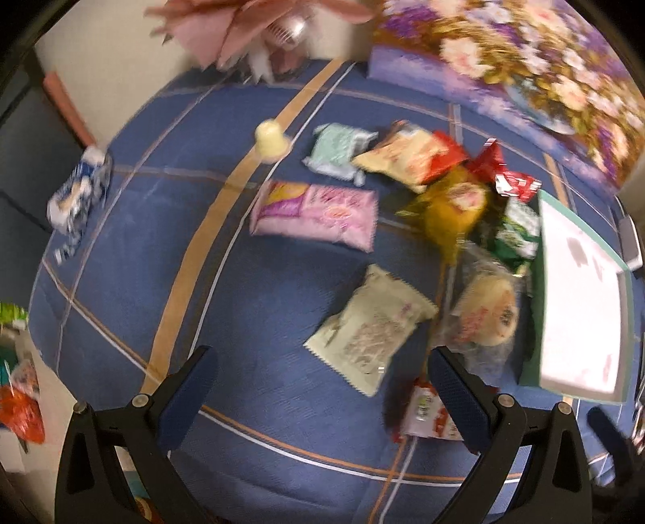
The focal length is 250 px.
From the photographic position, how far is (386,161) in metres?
0.204

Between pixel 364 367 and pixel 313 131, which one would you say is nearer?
pixel 364 367

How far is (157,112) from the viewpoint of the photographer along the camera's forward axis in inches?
14.24

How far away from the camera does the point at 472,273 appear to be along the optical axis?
8.05 inches

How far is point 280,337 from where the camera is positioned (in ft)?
0.631

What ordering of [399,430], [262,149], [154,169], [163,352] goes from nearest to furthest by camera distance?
[399,430] → [163,352] → [262,149] → [154,169]

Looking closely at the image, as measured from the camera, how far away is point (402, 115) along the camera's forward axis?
11.63 inches

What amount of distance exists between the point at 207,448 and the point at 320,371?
0.408ft

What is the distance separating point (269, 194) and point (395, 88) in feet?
1.070

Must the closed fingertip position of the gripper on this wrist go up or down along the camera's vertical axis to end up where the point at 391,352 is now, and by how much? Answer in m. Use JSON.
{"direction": "down", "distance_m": 0.022}

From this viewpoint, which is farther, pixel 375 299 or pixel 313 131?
pixel 313 131

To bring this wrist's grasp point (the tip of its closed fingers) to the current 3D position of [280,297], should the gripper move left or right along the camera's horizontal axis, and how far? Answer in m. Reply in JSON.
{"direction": "left", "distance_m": 0.034}

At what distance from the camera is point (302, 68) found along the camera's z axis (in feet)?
1.088

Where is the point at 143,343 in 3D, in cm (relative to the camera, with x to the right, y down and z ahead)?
(-17.6, 6.6, 19.2)

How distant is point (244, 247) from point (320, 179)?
107 millimetres

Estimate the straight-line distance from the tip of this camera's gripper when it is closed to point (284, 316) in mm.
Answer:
74

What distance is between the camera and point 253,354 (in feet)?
0.617

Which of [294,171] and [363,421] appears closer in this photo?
[363,421]

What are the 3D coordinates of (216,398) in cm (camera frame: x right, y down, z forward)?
(-8.7, 10.2, 17.5)

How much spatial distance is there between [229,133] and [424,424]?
0.402 metres

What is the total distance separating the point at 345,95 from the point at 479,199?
0.913 feet

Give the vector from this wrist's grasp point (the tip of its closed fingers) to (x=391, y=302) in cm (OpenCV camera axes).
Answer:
(5.4, -1.5, 5.3)

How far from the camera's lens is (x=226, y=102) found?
333 millimetres

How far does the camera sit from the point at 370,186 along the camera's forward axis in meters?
0.244

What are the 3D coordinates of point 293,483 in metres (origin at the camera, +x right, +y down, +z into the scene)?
(-0.022, 0.167, 0.147)

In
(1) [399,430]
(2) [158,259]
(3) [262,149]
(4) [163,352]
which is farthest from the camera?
(3) [262,149]

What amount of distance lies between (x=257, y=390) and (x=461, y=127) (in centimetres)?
43.4
